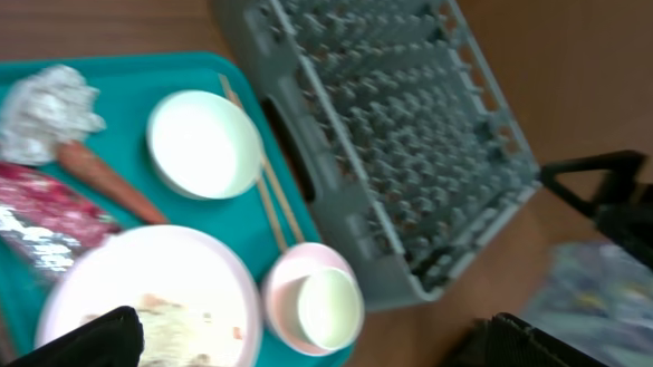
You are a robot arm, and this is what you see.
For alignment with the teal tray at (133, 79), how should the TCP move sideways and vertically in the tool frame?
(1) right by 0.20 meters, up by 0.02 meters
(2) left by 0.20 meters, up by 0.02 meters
(2) left by 0.20 meters, up by 0.02 meters
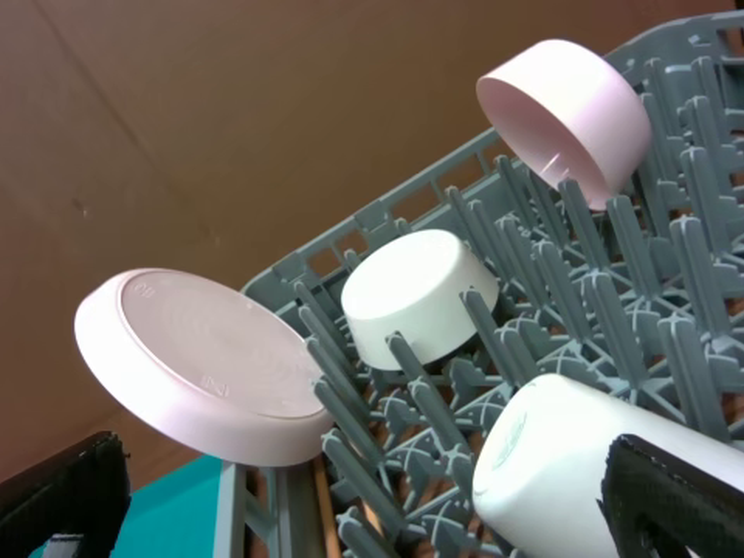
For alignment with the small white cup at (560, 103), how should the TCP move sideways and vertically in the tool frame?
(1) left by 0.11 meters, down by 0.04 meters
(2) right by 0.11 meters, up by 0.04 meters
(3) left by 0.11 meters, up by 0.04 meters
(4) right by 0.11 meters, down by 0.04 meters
(2) right by 0.11 meters, up by 0.04 meters
